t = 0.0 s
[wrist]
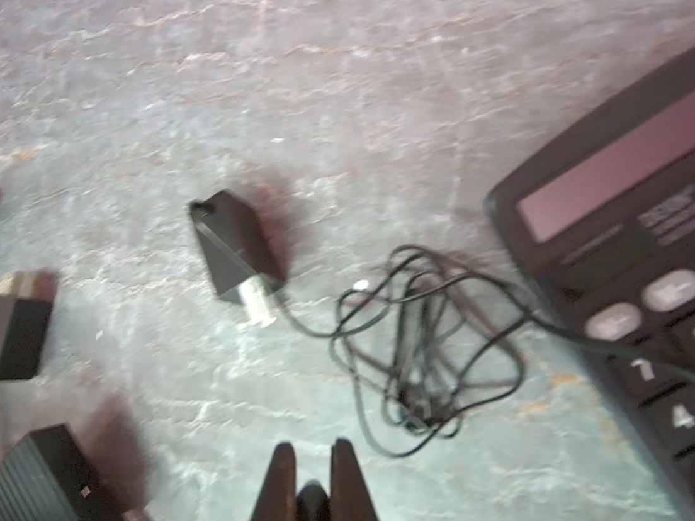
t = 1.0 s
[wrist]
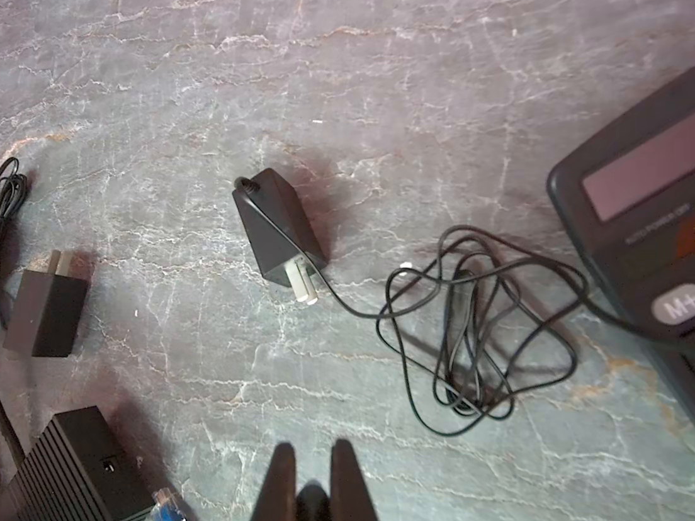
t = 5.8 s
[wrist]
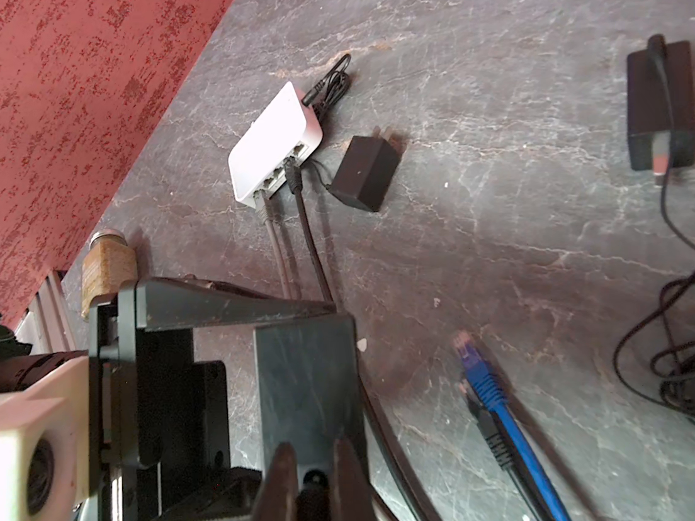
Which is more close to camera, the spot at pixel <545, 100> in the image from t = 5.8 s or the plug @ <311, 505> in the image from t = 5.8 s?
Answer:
The plug @ <311, 505> in the image from t = 5.8 s
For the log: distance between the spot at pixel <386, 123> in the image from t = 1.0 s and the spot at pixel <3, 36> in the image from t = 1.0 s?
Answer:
~40.7 cm
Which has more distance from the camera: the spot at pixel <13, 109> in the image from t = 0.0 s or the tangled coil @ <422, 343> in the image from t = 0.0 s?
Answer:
The spot at pixel <13, 109> in the image from t = 0.0 s
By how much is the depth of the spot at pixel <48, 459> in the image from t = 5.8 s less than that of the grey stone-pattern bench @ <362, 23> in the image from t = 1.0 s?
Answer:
14.0 cm
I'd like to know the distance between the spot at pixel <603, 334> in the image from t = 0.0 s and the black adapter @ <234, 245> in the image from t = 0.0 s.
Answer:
~15.5 cm
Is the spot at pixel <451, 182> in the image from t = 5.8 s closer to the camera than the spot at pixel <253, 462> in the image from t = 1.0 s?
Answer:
Nope
